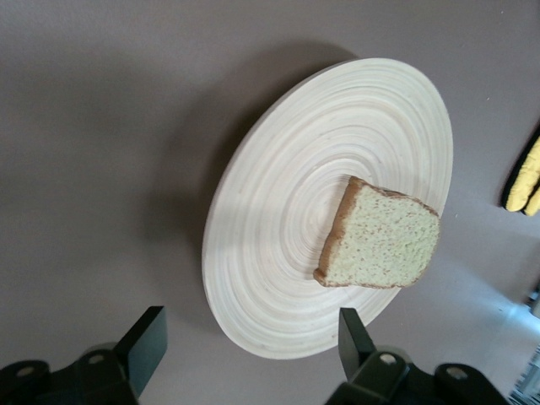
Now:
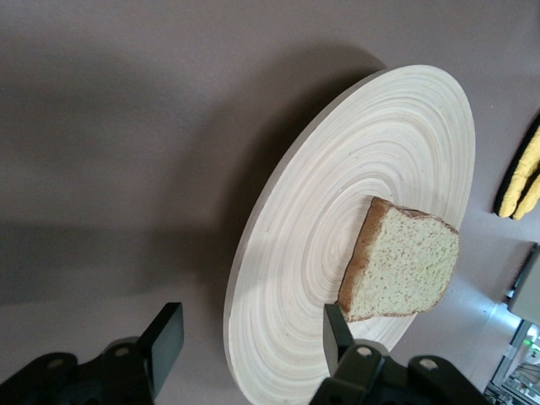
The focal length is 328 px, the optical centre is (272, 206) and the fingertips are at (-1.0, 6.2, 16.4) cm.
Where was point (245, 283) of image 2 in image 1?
[221, 237]
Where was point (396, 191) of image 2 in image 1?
[375, 172]
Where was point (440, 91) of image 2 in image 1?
[407, 82]
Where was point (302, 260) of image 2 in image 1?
[280, 226]
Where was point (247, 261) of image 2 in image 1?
[221, 216]
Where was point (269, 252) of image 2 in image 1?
[244, 213]
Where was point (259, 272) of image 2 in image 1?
[235, 229]
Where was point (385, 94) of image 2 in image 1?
[348, 83]
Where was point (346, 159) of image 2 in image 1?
[318, 139]
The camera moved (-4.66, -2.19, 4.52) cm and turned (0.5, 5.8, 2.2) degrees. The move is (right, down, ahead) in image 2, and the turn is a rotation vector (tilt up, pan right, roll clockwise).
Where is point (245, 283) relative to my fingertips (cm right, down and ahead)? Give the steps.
Same point in image 1: (221, 237)
Lens distortion: small
Without the rotation = (221, 237) rotated by (-0.5, -5.8, -2.2) degrees = (188, 243)
Parallax in x = 188 - 245 = -57 px
Pixels from centre = 188 - 272 = -84 px
Depth = (focal length · move right - pixels from centre · move ahead) / parallax = (328 · (-4.66) - (-84) · 4.52) / (-57) = (-1528.48 - (-379.68)) / (-57) = -1148.8 / (-57) = 20.2 cm
Right of the camera = (x - centre x) · depth / focal length = (245 - 272) · 20.2 / 328 = -1.7 cm
Down from the camera = (y - centre y) · depth / focal length = (283 - 206) · 20.2 / 328 = 4.7 cm
From the fingertips = (right, down, depth) - fingertips = (-1.7, 4.7, 20.2) - (-1.0, 6.2, 16.4) = (-0.7, -1.5, 3.8) cm
Between the fingers? no
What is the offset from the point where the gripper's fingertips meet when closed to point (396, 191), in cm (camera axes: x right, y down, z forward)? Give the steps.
Same point in image 1: (375, 172)
Lens distortion: small
Without the rotation = (375, 172) rotated by (-0.5, -5.8, -2.2) degrees = (338, 173)
Parallax in x = 338 - 396 = -58 px
Pixels from centre = 338 - 272 = 66 px
Depth = (focal length · move right - pixels from centre · move ahead) / parallax = (328 · (-4.66) - 66 · 4.52) / (-58) = (-1528.48 - 298.32) / (-58) = -1826.8 / (-58) = 31.5 cm
Right of the camera = (x - centre x) · depth / focal length = (396 - 272) · 31.5 / 328 = 11.9 cm
Down from the camera = (y - centre y) · depth / focal length = (191 - 206) · 31.5 / 328 = -1.4 cm
From the fingertips = (right, down, depth) - fingertips = (11.9, -1.4, 31.5) - (-1.0, 6.2, 16.4) = (12.9, -7.6, 15.1) cm
Between the fingers? no
